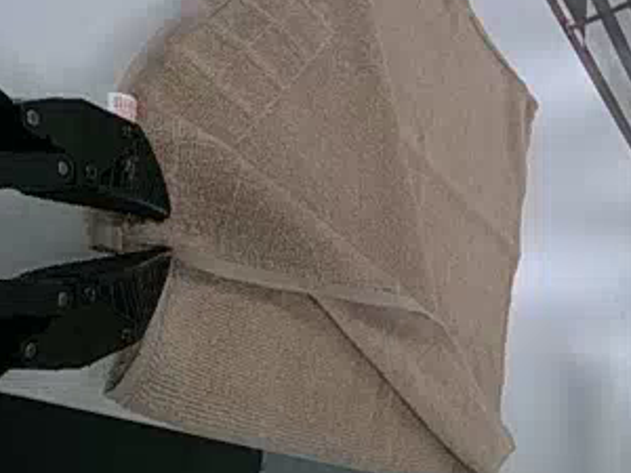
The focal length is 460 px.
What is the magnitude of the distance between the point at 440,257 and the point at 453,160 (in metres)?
0.10

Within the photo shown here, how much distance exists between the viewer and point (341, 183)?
326 millimetres

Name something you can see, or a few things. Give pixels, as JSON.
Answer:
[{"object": "small label", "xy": [120, 106]}]

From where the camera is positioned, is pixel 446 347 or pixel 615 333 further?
pixel 615 333

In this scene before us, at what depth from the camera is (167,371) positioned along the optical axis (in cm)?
24.1

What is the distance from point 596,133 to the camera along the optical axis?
0.68m

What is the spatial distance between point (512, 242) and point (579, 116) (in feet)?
0.96

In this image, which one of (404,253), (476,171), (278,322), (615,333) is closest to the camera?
(278,322)

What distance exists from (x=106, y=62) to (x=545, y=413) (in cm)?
54.5

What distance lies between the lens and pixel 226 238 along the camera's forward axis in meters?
0.26

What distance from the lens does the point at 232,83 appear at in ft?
0.90

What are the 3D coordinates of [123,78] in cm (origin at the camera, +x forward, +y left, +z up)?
(23.6, 9.9, 8.2)

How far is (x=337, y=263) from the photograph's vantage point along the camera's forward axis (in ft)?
0.98

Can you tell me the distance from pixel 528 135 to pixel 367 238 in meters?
0.31

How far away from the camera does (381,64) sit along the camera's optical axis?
357mm

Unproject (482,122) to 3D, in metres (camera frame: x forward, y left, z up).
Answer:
(0.465, -0.173, 0.117)

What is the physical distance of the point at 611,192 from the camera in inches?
27.86

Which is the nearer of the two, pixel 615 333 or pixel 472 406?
pixel 472 406
